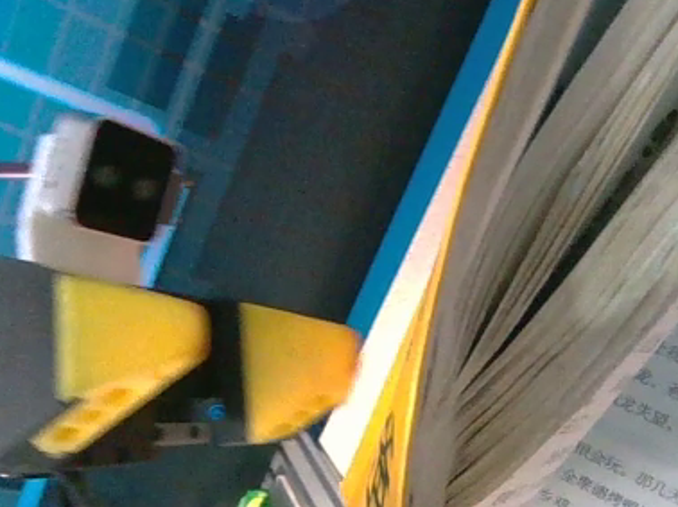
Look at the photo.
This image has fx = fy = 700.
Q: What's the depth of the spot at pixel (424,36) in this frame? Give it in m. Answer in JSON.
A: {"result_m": 0.711}
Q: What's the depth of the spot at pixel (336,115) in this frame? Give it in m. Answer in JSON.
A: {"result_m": 0.703}
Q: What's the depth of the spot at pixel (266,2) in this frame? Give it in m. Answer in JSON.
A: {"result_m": 0.651}
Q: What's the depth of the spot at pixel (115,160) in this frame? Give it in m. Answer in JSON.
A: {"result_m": 0.272}
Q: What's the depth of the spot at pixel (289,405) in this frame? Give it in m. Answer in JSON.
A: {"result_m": 0.272}
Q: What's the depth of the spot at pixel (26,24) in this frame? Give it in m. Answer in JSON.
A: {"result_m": 0.594}
